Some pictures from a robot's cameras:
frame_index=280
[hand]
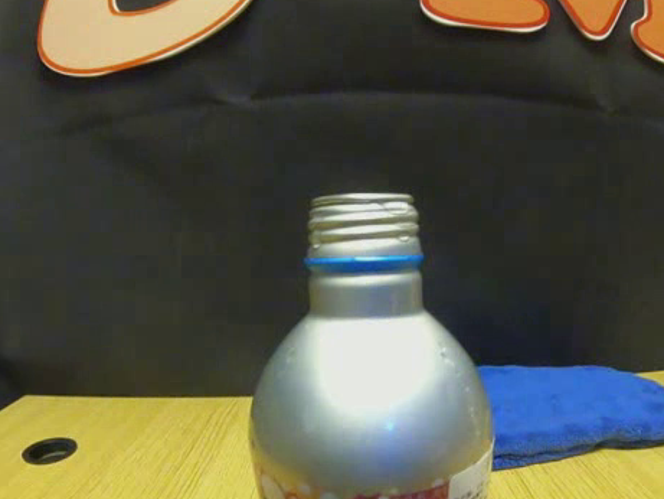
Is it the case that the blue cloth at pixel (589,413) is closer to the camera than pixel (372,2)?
yes

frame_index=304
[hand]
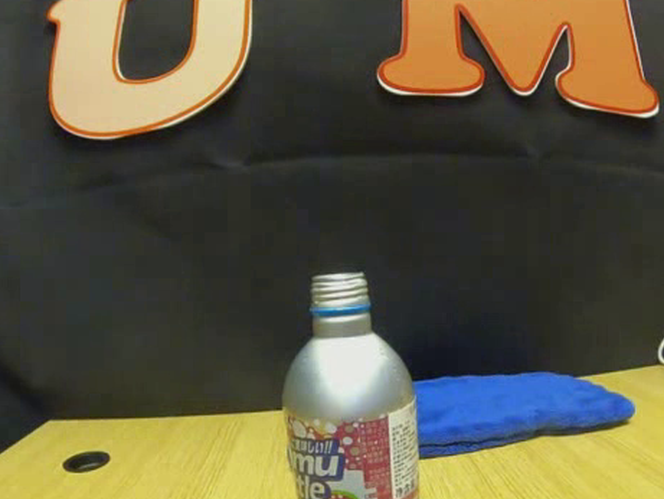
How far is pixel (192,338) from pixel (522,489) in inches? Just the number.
15.0

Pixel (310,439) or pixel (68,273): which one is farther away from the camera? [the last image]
pixel (68,273)

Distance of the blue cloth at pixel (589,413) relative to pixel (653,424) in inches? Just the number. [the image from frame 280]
2.1

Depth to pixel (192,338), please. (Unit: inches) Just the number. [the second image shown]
19.5

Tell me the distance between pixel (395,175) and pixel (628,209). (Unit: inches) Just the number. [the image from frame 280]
9.1

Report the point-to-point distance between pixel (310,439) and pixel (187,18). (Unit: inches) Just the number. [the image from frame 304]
20.7

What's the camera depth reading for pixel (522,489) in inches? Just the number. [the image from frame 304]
10.4

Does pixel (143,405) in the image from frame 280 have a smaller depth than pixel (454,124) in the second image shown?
yes

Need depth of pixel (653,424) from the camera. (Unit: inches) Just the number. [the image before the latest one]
9.8

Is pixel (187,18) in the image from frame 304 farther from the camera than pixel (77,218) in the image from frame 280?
yes

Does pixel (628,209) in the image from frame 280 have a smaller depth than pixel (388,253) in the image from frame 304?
yes

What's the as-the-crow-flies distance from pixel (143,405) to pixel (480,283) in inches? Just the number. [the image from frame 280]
13.7

